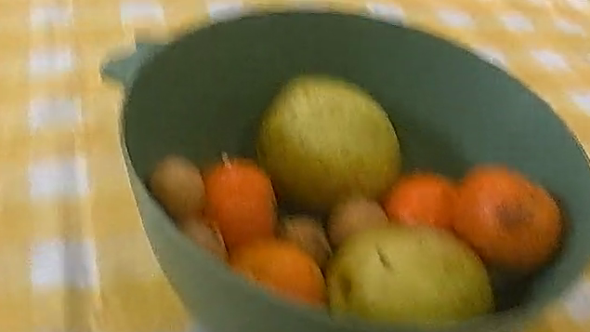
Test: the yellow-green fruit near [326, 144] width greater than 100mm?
No

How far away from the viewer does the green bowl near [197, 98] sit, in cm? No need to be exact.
Roughly 31cm.

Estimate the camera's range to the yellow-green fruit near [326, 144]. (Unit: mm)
Estimated at 301mm.

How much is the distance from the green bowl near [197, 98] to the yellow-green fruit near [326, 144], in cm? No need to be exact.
Roughly 6cm in a straight line.

